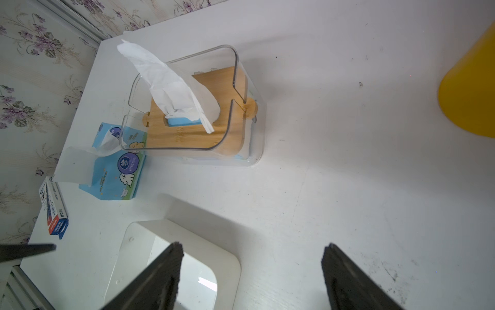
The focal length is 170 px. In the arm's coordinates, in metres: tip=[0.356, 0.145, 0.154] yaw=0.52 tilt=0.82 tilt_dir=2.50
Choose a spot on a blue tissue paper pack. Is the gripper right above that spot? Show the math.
Blue tissue paper pack: at (118, 166)
Where the gripper would land: (295, 226)
Error right in the image ≈ -0.316 m
Error up in the image ≈ 0.090 m
Image right, in the arm's axes = (cos(yaw), sin(yaw)) = (cos(0.52), sin(0.52)) = (0.868, 0.497)
Image up, in the arm's axes = (-sin(yaw), cos(yaw)) = (-0.497, 0.868)
Move = error right × image right + error up × image up = -0.316 × (0.868, 0.497) + 0.090 × (-0.497, 0.868) = (-0.319, -0.079) m
Goal = tip + move = (0.356, 0.145) + (-0.319, -0.079) = (0.037, 0.066) m
Length of the move = √((-0.319)² + (-0.079)²) = 0.329 m
Lined up (within 0.02 m)? 0.329 ≥ 0.02, so no
